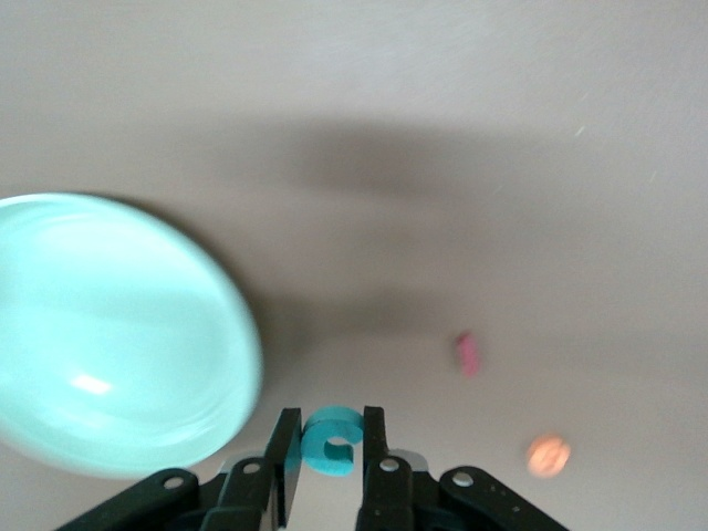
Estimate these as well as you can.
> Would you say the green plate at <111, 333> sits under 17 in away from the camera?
Yes
